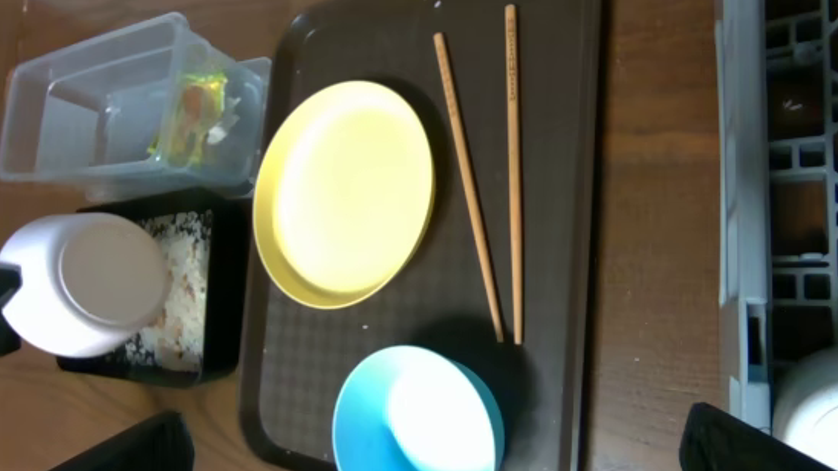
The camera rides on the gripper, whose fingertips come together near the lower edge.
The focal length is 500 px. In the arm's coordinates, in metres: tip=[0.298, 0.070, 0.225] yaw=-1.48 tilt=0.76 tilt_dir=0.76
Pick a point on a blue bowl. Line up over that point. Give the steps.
Blue bowl: pixel (418, 439)
Going straight down, the gripper lands at: (625, 376)
Error right in the picture ≈ -0.140 m
Error up in the picture ≈ -0.050 m
Picture right, in the arm's axes = (cos(yaw), sin(yaw)) = (cos(-1.48), sin(-1.48)) = (0.091, -0.996)
Picture up, in the arm's axes = (-sin(yaw), cos(yaw)) = (0.996, 0.091)
Move = error right × picture right + error up × picture up = -0.140 × (0.091, -0.996) + (-0.050) × (0.996, 0.091) = (-0.063, 0.135) m
New position = tip + move = (0.298, 0.070) + (-0.063, 0.135) = (0.235, 0.205) m
Distance to move = √((-0.063)² + 0.135²) = 0.149 m
Lined up before the move (within 0.02 m)? 0.149 ≥ 0.02, so no
